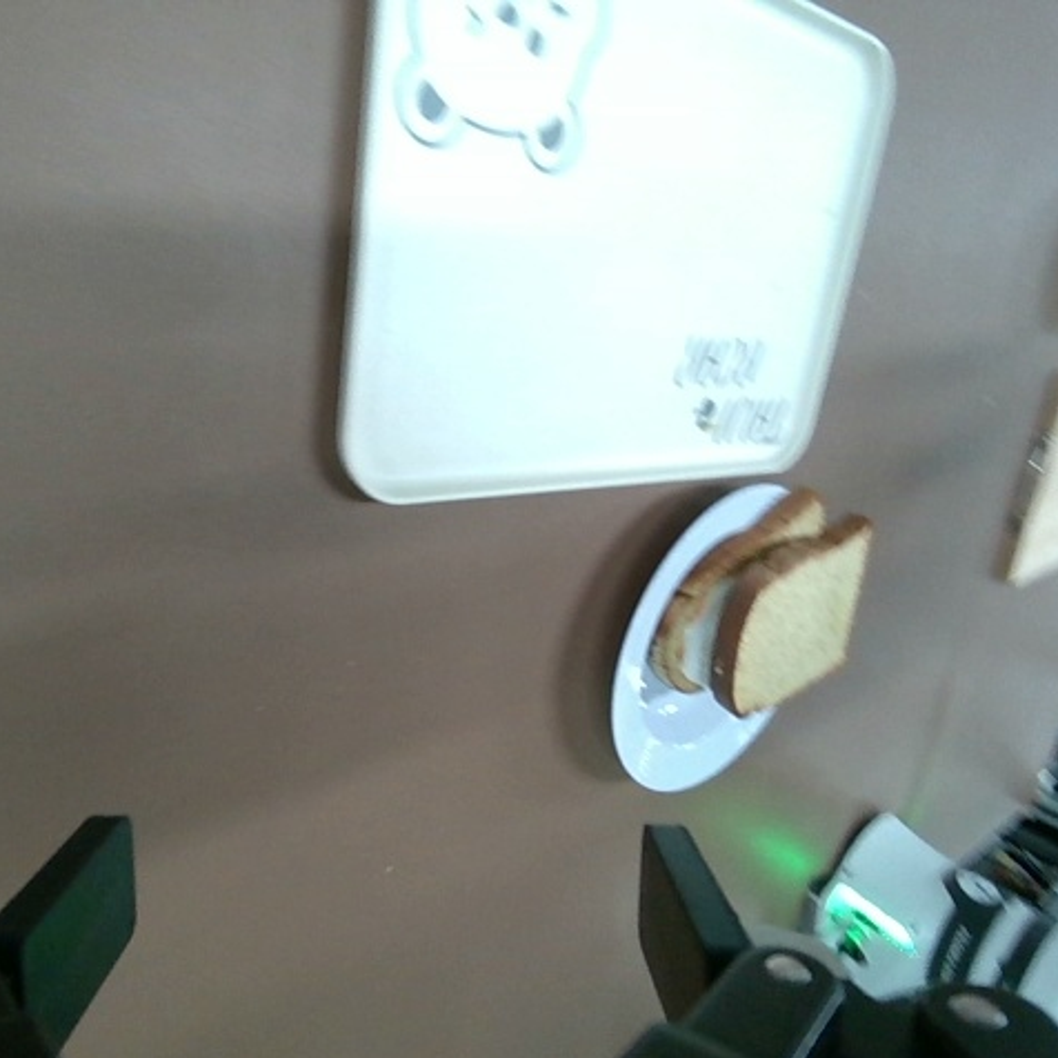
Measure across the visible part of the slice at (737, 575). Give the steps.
Actual span ≈ 15.2 cm
Opposite edges: (662, 675), (803, 489)
Span in the image = sqrt((803 - 662)^2 + (675 - 489)^2) = 233 px
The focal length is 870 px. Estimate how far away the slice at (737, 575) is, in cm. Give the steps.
Depth = focal length * actual span / span in the image = 870 * 15.2 / 233 = 56.8 cm
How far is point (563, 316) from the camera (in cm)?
43.9
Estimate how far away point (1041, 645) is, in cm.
116.2
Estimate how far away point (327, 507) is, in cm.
39.2
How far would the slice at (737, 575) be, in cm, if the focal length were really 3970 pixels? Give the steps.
Depth = focal length * actual span / span in the image = 3970 * 15.2 / 233 = 259.0 cm
